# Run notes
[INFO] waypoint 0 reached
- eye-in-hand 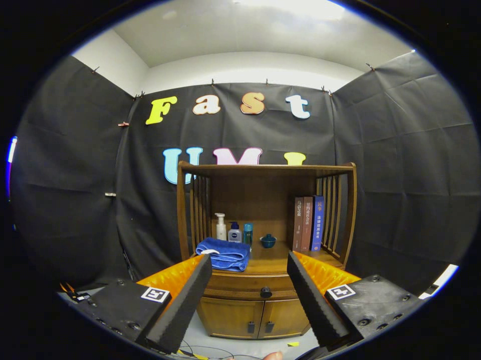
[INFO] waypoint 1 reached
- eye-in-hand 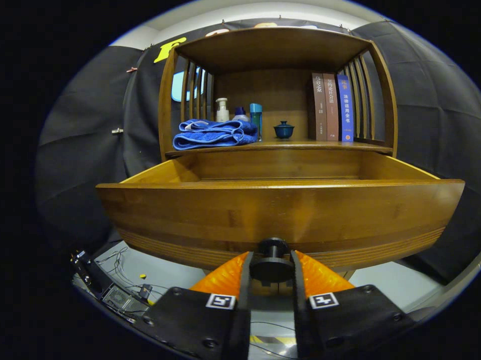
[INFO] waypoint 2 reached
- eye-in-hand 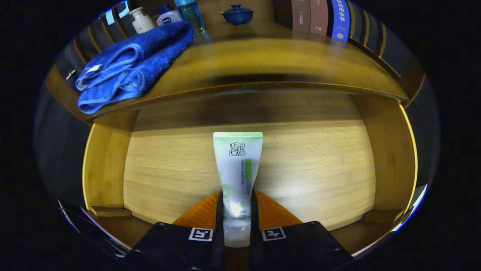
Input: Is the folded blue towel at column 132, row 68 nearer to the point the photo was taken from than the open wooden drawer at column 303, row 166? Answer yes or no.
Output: yes
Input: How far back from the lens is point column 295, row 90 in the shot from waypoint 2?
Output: That's 10.8 centimetres.
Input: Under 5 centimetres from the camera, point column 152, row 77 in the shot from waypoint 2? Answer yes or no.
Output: no
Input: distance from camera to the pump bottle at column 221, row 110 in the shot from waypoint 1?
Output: About 52.3 centimetres.
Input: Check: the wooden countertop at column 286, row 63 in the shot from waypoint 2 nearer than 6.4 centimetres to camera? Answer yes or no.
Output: no
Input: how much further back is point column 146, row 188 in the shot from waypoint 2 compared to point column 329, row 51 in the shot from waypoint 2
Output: Point column 146, row 188 in the shot from waypoint 2 sits 7.1 centimetres further back.
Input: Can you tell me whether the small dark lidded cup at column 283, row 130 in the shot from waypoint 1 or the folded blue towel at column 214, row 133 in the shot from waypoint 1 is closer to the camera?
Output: I'd say the folded blue towel.
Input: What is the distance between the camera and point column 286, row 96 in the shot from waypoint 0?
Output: Close to 131.2 centimetres.
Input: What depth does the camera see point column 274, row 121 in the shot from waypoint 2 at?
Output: About 21.9 centimetres from the camera.
